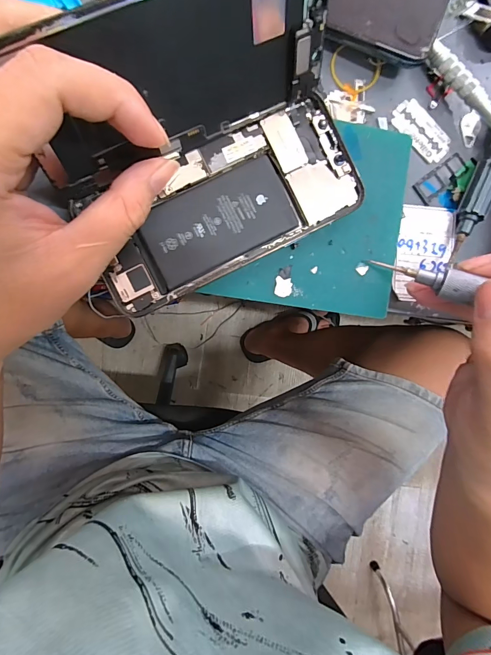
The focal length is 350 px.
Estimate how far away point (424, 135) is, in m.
0.22
